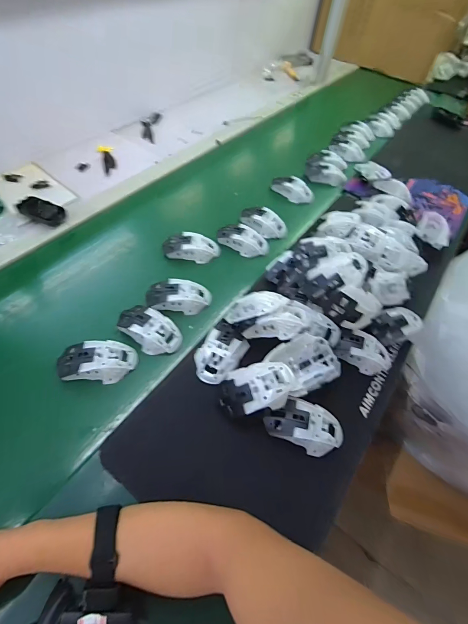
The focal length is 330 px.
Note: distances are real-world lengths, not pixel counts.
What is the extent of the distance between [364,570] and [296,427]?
0.968 metres

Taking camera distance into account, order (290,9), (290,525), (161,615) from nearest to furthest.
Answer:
(161,615) < (290,525) < (290,9)

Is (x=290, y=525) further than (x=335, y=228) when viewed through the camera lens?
No

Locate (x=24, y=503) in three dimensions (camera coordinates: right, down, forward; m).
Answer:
(-0.483, 0.438, 0.788)

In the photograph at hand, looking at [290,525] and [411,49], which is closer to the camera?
[290,525]

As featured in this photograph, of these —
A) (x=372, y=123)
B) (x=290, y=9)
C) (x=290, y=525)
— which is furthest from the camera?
(x=290, y=9)

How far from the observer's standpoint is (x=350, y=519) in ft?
3.751

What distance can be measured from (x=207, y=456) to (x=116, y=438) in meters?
0.131

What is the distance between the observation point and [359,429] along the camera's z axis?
52.1cm

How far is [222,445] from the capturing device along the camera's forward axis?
0.496m

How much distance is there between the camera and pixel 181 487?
473 millimetres

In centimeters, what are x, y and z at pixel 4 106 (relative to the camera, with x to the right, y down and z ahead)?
(-54.9, -49.2, 74.3)

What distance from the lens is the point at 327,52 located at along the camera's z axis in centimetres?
121.3

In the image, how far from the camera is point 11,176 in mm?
774

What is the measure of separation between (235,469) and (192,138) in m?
0.883

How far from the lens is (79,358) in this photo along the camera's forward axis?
50.0 cm

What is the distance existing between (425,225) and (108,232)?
75.6 cm

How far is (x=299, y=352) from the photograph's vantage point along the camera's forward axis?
20.61 inches

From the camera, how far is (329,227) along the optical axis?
67.6 cm

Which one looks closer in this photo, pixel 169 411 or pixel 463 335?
pixel 169 411

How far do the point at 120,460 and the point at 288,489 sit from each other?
9.18 inches

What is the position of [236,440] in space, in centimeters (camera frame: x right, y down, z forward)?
(0.3, 18.5, 49.6)

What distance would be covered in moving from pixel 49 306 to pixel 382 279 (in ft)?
2.380
